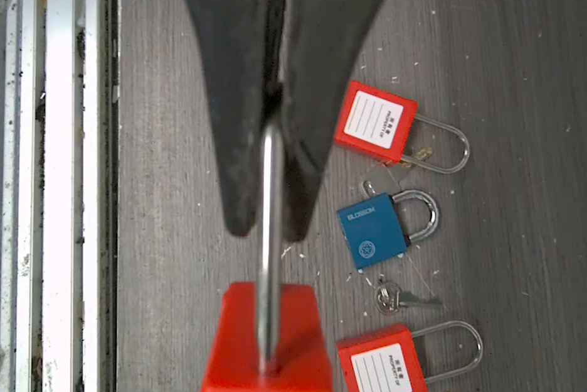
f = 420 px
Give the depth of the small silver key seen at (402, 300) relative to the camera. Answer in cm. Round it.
27cm
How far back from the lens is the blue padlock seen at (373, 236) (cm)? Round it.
27cm
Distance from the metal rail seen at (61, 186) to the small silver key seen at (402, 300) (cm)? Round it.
25cm
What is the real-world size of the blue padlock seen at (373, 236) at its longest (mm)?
63mm
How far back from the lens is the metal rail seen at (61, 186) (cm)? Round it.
30cm
